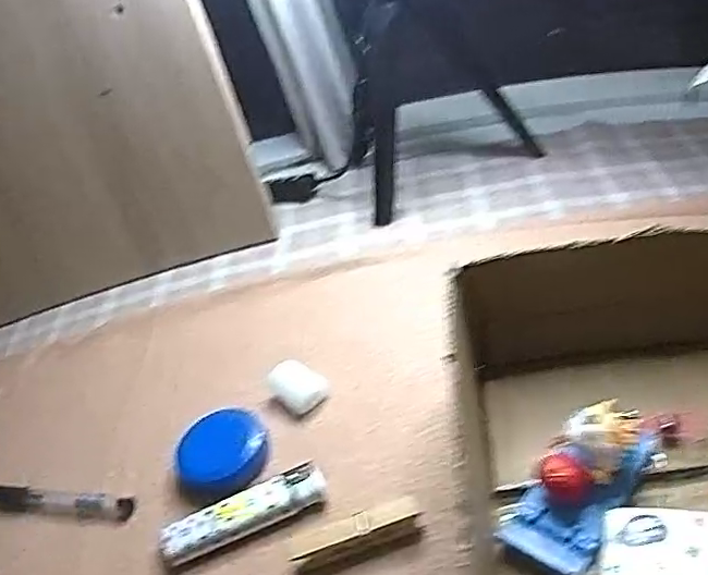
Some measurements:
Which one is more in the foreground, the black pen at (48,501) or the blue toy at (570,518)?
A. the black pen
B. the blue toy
B
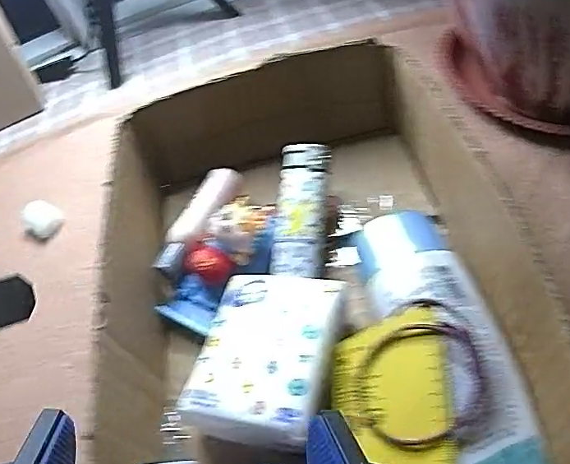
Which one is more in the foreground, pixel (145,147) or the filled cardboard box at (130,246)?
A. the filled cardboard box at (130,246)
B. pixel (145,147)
A
